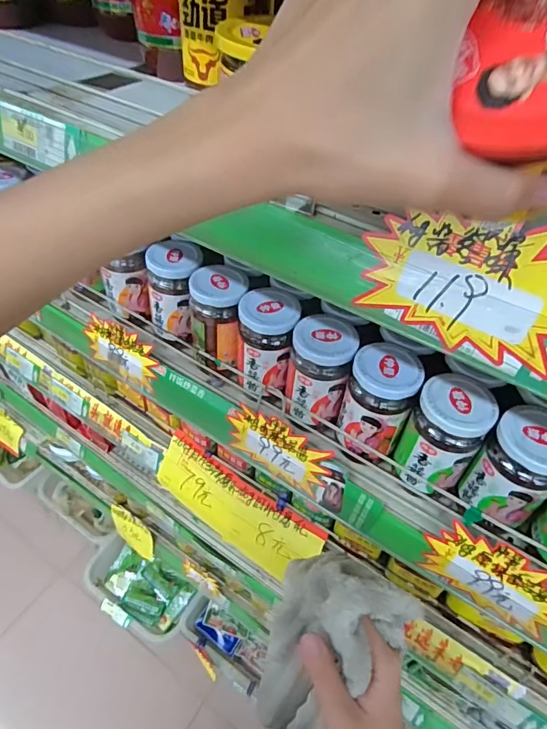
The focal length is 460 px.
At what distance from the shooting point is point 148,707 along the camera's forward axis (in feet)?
4.14

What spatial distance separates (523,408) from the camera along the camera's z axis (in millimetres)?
368

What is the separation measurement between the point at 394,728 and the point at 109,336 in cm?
44.7

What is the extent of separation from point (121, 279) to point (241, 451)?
234mm

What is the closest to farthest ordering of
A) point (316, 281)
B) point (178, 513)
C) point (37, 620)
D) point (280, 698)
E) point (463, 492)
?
point (316, 281), point (280, 698), point (463, 492), point (178, 513), point (37, 620)

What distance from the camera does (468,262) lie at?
23.9 centimetres

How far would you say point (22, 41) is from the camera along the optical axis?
465 mm

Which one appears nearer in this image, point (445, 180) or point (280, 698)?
point (445, 180)

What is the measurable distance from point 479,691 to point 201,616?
30.35 inches

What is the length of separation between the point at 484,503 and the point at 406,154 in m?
0.32

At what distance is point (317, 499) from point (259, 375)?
0.14 metres

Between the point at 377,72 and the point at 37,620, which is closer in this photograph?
the point at 377,72

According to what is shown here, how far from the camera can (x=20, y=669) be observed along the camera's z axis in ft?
4.35

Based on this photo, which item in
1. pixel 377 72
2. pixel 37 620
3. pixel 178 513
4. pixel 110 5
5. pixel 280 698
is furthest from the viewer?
pixel 37 620

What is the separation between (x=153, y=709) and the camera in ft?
4.12

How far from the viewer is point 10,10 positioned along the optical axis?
0.52 metres

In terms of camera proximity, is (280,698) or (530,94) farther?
(280,698)

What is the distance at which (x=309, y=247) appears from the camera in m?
0.28

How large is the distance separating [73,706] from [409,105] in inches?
66.60

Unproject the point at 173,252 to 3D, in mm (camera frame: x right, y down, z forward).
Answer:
(-106, -118, 486)

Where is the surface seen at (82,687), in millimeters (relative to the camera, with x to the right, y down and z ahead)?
(-556, 940, 1341)

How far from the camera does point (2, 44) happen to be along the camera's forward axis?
17.63 inches

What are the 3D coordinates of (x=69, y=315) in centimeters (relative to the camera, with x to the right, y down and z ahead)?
(-25.9, -6.2, 58.7)
